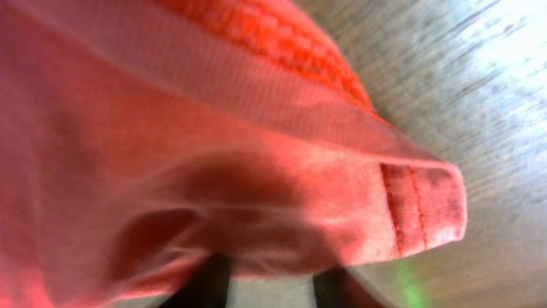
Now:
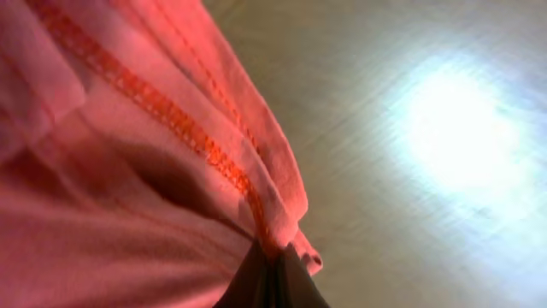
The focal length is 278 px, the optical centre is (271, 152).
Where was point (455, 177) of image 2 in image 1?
out of view
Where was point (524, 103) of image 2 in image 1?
out of view
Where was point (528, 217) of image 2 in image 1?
out of view
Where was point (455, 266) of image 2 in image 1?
out of view
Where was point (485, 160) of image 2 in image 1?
out of view
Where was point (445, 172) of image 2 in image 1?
out of view
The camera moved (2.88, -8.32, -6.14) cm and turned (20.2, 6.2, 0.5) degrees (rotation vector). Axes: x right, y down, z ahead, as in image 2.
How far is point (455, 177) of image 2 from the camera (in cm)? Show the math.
Match in image 1: out of view, so can't triangulate
Depth by eye: about 9.5 cm
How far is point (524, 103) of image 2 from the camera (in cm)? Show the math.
Match in image 1: out of view, so can't triangulate
Depth by eye: about 8.8 cm
